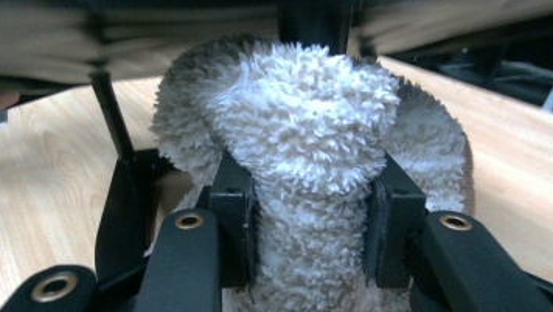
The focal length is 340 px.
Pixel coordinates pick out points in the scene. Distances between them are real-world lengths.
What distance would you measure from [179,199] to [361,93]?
0.858 ft

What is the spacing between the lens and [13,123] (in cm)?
42.0

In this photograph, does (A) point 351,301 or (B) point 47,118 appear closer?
(A) point 351,301

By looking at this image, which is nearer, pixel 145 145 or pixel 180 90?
pixel 180 90

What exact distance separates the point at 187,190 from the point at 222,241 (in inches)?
10.06

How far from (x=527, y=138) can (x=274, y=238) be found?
0.411 meters

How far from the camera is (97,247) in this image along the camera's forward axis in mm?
260

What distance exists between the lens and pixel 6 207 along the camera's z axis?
1.008ft

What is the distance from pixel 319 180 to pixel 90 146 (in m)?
0.373

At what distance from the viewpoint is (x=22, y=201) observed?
0.314m

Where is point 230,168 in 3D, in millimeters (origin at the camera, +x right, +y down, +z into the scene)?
(-12, 3, 88)

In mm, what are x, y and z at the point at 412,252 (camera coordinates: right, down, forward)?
(30, 21, 75)

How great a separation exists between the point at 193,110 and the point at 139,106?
0.386 metres

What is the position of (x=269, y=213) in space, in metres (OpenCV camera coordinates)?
(-0.002, 0.014, 0.085)

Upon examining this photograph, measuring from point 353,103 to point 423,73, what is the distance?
48.9 centimetres

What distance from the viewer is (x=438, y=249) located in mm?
64

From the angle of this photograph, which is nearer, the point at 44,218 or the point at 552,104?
the point at 44,218

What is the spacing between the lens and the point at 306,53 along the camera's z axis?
0.277 feet

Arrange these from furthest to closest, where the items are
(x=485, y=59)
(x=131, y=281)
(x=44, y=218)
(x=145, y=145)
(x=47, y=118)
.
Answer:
(x=485, y=59)
(x=47, y=118)
(x=145, y=145)
(x=44, y=218)
(x=131, y=281)

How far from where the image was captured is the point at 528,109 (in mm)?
430

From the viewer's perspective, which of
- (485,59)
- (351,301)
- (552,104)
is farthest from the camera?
(485,59)

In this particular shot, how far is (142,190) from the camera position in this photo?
30.8cm

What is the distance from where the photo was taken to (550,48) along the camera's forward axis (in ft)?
5.220
